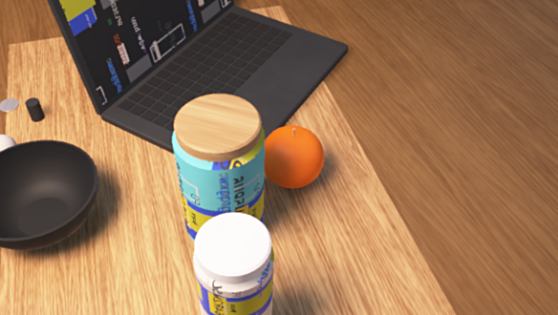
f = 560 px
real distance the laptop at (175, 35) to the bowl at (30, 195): 305 mm.
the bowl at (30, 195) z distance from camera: 622 mm.
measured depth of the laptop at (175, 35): 793 mm.
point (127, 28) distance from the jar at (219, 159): 318 mm.
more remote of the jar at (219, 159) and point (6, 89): Point (6, 89).
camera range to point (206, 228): 424 mm.
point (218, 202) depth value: 519 mm.
